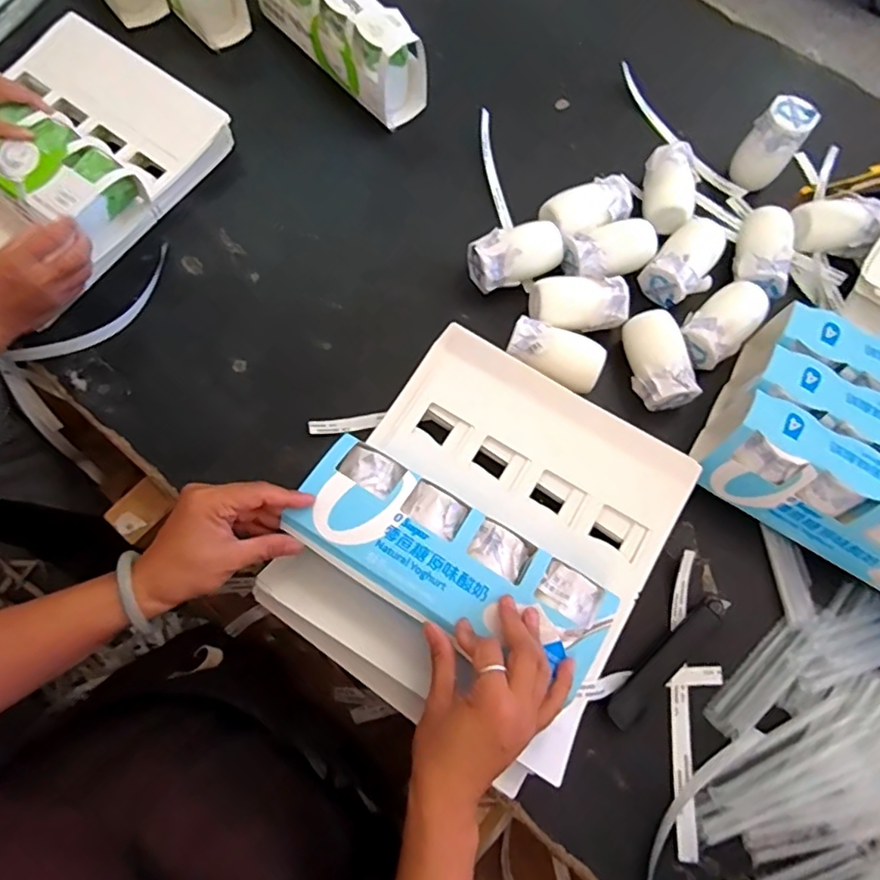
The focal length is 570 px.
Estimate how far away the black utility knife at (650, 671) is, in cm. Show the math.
Edges: (725, 599), (612, 722)
Actual size parallel to the image plane ≈ 15.2 cm
Apparent size = √((725 - 612)² + (722 - 599)²) = 167 px
Distance = focal length × actual size / apparent size = 570 × 15.2 / 167 = 51.9 cm
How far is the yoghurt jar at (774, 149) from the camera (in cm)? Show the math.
Edges: (803, 99), (739, 186)
Actual size parallel to the image plane ≈ 12.8 cm
Apparent size = √((803 - 739)² + (186 - 99)²) = 108 px
Distance = focal length × actual size / apparent size = 570 × 12.8 / 108 = 67.6 cm
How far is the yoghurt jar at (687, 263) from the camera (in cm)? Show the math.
Edges: (719, 225), (655, 304)
Actual size parallel to the image plane ≈ 11.4 cm
Apparent size = √((719 - 655)² + (304 - 225)²) = 102 px
Distance = focal length × actual size / apparent size = 570 × 11.4 / 102 = 63.7 cm
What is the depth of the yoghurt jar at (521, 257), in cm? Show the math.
Edges: (467, 268), (563, 242)
Actual size parallel to the image plane ≈ 11.0 cm
Apparent size = √((563 - 467)² + (268 - 242)²) = 99 px
Distance = focal length × actual size / apparent size = 570 × 11.0 / 99 = 63.3 cm
